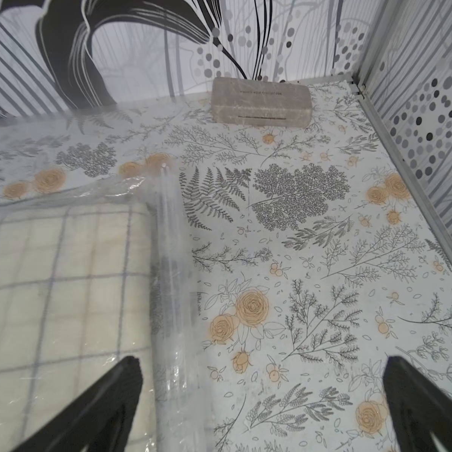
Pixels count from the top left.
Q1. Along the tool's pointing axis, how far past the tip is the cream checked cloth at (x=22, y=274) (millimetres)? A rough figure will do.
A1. about 137mm

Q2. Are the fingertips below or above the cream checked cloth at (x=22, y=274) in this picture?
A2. below

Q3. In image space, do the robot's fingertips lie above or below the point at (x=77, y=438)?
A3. above

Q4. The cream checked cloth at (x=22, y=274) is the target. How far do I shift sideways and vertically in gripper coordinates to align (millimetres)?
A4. 236mm to the left / 62mm down

